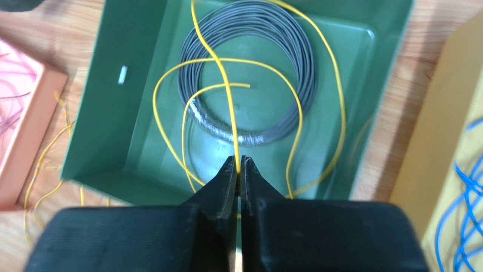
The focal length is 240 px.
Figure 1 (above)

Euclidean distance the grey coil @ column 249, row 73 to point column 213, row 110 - 4.5 centimeters
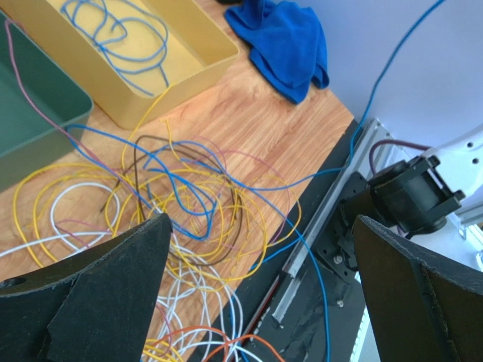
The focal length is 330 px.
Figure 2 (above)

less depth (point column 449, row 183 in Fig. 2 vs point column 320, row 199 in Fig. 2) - point column 449, row 183 in Fig. 2
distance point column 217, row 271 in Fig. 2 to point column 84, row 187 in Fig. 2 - 14.6 centimeters
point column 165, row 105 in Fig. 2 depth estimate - 36.3 centimeters
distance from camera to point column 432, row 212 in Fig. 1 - 13.0 centimeters
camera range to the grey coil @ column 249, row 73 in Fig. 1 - 21.3 centimeters
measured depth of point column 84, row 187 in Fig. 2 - 30.1 centimeters
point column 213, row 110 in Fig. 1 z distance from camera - 21.9 centimeters
